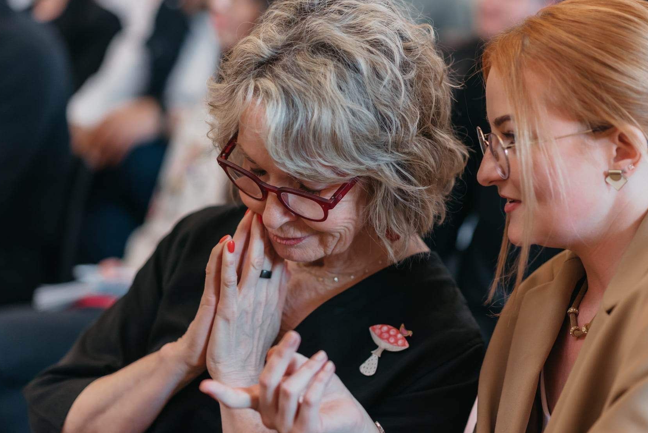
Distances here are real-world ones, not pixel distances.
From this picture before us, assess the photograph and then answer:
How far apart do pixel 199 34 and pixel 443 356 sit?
572 cm

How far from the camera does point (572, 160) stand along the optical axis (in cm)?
209

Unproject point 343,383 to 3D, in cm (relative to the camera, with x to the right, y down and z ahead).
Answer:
(4, 31, 266)

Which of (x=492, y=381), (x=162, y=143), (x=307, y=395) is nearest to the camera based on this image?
(x=307, y=395)

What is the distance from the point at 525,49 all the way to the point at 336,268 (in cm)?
95

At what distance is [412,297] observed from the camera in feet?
9.47

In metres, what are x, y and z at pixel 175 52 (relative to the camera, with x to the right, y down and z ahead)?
(-0.84, -0.93, 8.23)

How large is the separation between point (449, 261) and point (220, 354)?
219cm

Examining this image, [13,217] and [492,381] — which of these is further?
[13,217]

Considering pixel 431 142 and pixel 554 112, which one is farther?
pixel 431 142

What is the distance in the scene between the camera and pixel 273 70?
2.55m

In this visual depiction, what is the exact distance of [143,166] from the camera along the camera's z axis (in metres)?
7.12

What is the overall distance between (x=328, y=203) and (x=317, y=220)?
0.05m

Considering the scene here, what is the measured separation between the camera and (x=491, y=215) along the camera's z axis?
4157mm

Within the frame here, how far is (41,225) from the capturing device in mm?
5575

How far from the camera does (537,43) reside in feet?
7.16

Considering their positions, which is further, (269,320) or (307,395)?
(269,320)

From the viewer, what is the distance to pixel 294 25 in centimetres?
267

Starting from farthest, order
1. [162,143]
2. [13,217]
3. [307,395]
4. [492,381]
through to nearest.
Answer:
[162,143]
[13,217]
[492,381]
[307,395]

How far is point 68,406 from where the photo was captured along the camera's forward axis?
2.94 meters

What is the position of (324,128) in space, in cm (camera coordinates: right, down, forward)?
(0, -15, 247)

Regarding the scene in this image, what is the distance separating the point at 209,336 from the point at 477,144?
5.93ft

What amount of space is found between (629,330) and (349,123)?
736 millimetres
